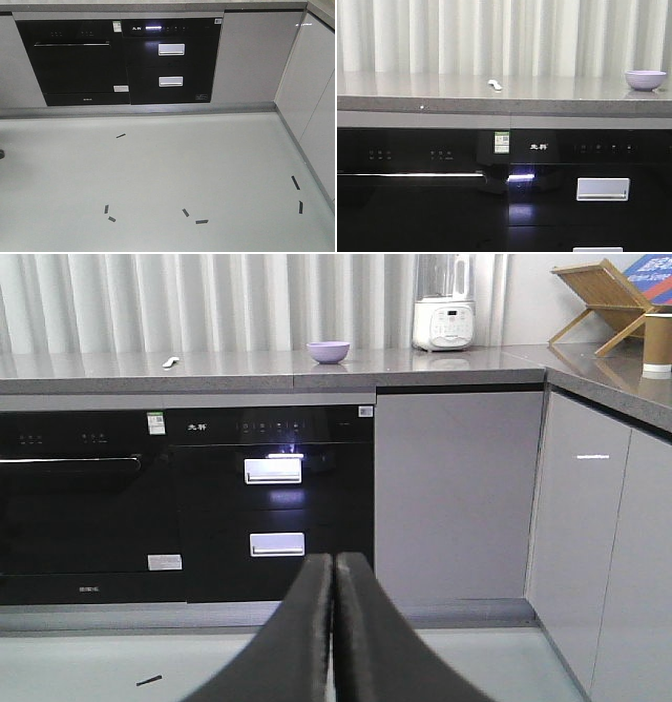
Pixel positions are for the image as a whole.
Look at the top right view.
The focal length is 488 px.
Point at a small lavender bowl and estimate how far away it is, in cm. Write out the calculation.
Pixel: (647, 80)
Opposite edges: (626, 80), (663, 80)
Span in pixels = 663 − 626 = 37 px
Physical span ≈ 11.7 cm
Depth = focal length × physical span ÷ span in pixels = 488 × 11.7 ÷ 37 = 154.3 cm
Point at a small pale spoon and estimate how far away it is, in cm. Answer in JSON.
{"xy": [496, 86], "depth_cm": 159.2}
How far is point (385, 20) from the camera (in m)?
1.94
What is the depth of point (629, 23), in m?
1.98
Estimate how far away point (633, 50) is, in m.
2.01
